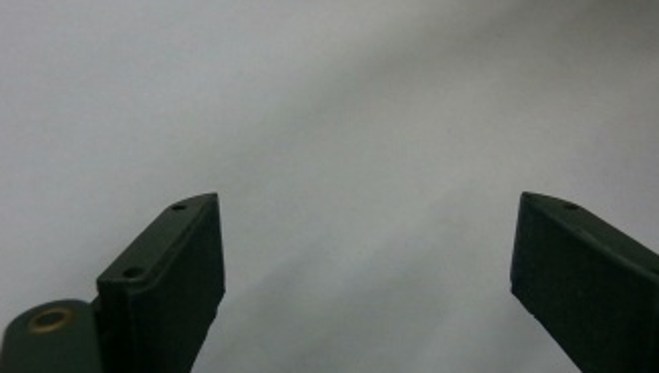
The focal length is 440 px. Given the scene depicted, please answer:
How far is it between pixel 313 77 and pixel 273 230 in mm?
64

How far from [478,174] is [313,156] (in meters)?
0.057

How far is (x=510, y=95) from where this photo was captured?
0.164m

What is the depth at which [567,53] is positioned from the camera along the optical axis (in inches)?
6.88

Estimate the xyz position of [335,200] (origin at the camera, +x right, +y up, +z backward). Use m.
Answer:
(0.002, -0.005, -0.143)

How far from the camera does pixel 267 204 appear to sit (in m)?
0.142

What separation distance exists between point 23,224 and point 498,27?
0.190m

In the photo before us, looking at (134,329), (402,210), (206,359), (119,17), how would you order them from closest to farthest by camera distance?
(134,329)
(206,359)
(402,210)
(119,17)

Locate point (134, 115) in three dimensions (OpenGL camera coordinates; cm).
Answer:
(-7.1, 2.6, -15.9)

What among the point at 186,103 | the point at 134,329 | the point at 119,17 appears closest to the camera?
the point at 134,329

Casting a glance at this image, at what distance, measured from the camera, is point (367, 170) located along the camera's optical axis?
0.487 ft

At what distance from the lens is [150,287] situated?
6.5 cm

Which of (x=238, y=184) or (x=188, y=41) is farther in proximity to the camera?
(x=188, y=41)

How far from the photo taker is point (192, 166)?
0.489ft

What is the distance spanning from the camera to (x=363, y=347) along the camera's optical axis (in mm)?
121

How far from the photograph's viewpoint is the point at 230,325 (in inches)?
4.89

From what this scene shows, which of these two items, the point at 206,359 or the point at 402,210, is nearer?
the point at 206,359

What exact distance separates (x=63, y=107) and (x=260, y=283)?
0.332 feet

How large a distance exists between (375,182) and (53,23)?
15.0 cm

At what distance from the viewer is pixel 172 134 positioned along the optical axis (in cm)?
15.5

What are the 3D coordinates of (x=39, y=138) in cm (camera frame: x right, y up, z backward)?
(-10.2, 1.7, -15.4)

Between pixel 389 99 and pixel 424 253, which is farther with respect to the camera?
pixel 389 99

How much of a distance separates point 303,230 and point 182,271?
6.6 centimetres
